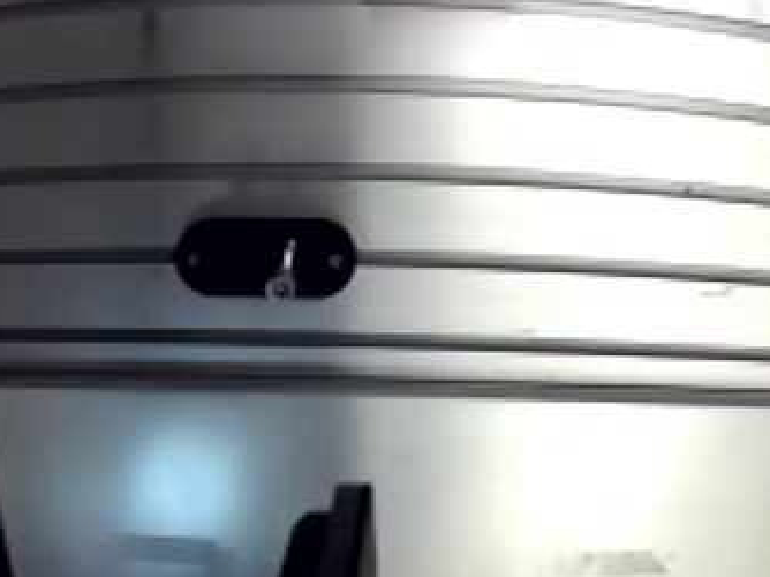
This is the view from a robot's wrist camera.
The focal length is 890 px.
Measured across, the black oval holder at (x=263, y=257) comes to 4.5 cm.
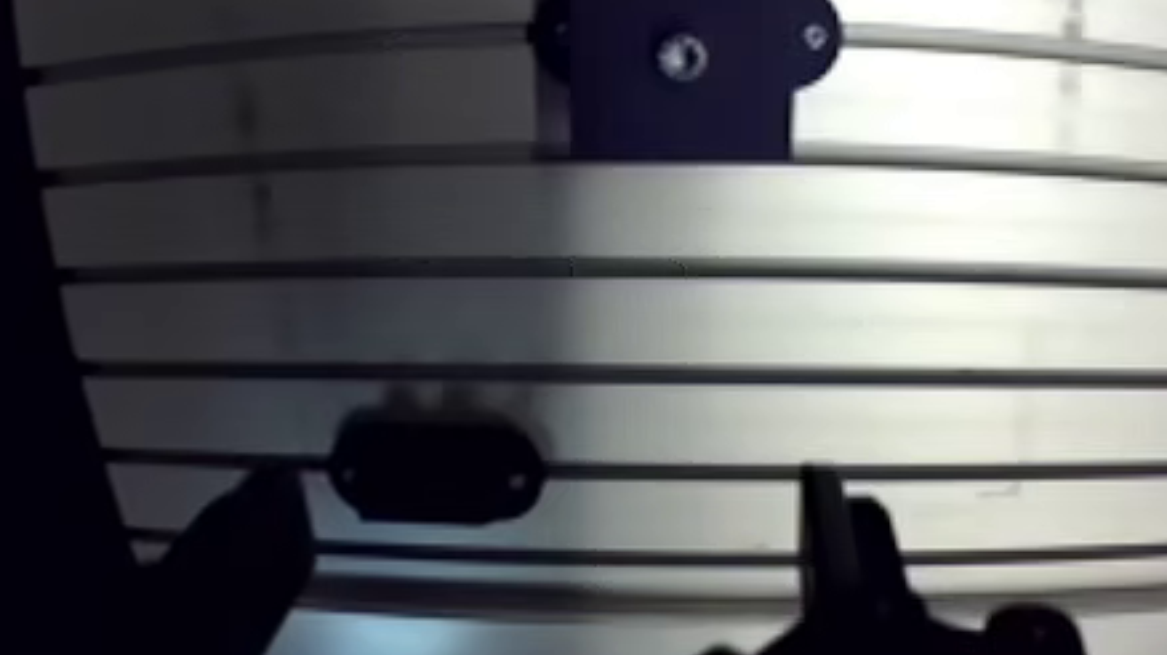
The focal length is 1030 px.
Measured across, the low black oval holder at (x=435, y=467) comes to 5.2 cm.
